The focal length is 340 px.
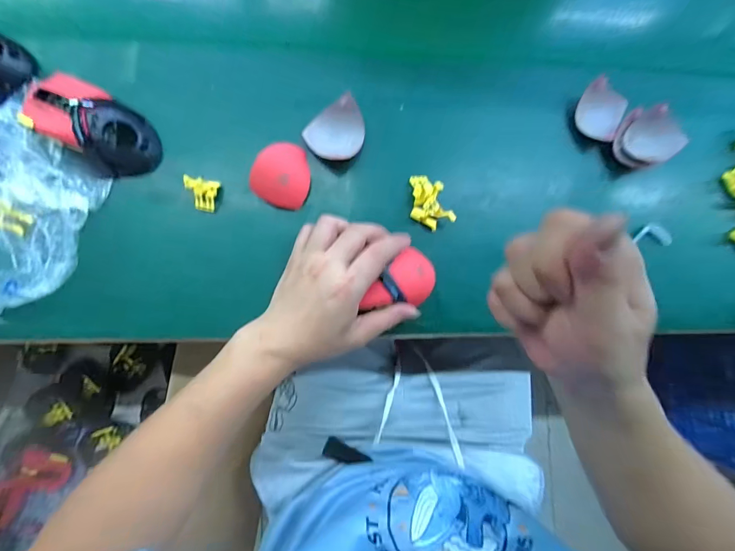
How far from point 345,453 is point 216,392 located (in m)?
0.23

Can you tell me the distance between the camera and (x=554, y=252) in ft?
0.54

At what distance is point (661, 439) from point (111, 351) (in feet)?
2.39

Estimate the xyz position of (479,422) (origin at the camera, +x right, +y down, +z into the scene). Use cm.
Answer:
(15.5, 20.4, 47.2)

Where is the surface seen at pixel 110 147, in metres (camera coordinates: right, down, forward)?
(-0.237, -0.118, 0.314)

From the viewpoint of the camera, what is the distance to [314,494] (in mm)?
400

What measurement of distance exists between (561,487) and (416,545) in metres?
0.26

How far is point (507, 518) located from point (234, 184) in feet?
1.38

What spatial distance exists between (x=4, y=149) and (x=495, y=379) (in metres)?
0.59

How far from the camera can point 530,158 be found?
1.274 ft

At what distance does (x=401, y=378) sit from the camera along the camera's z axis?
490 millimetres

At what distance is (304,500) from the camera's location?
1.313 ft

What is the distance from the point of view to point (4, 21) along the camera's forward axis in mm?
329

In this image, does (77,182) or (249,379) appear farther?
(77,182)

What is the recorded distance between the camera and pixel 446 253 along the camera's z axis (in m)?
0.36

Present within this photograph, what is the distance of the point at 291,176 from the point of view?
0.33 metres

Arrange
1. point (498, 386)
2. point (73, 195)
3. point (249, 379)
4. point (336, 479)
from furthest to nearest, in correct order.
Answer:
point (498, 386) > point (336, 479) > point (73, 195) > point (249, 379)

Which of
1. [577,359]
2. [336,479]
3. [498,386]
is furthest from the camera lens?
[498,386]

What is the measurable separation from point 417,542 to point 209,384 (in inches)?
9.26

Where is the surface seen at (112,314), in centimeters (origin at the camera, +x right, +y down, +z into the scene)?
(-24.3, 3.7, 32.5)

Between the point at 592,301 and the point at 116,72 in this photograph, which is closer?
the point at 592,301

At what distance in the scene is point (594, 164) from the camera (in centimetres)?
39.1

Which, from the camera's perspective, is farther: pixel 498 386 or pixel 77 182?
pixel 498 386
